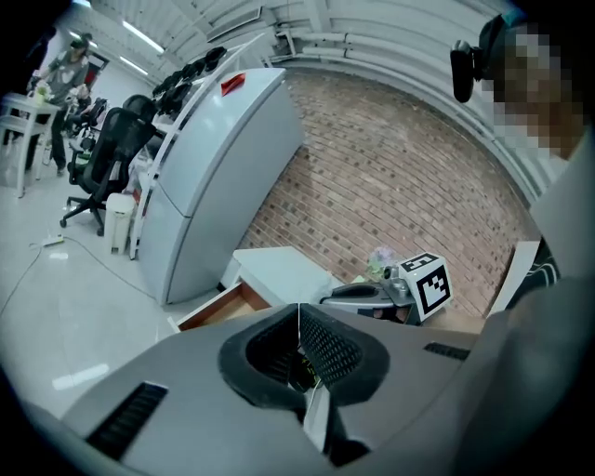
Relative to the camera, the point at (x=217, y=319) sits at a depth of 474 millimetres.
Measured from the camera, the point at (x=372, y=227) is 919 millimetres away.
In this image, the point at (x=178, y=225) is behind the point at (x=333, y=320) by roughly 486 millimetres.
Along the camera's viewing axis, the point at (x=233, y=146) is 566 millimetres out.
